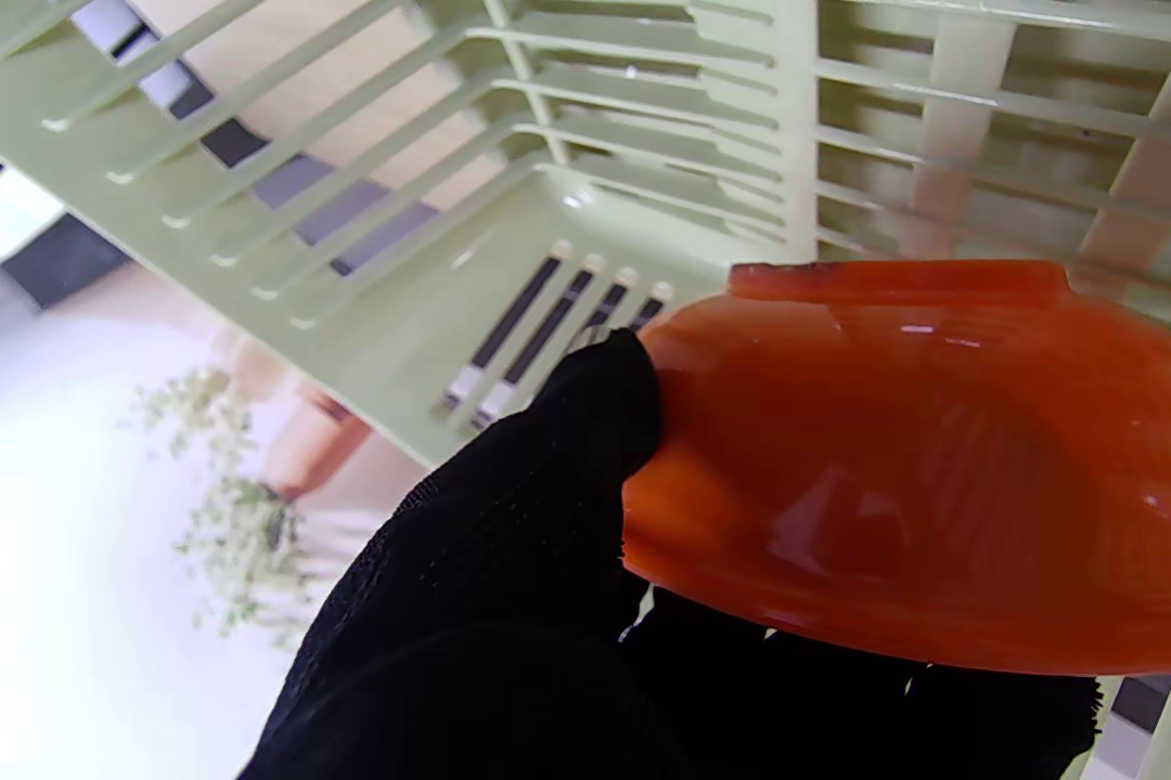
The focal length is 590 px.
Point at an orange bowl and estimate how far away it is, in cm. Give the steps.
Position in the image: (952, 485)
Edge pixels: (977, 667), (985, 261)
Apparent size = √((985 − 977)² + (667 − 261)²) = 406 px
Real size ≈ 6.6 cm
Distance = focal length × real size / apparent size = 590 × 6.6 / 406 = 9.6 cm
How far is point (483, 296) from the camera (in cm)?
28.5
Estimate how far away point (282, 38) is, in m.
0.497
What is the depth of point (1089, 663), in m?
0.081
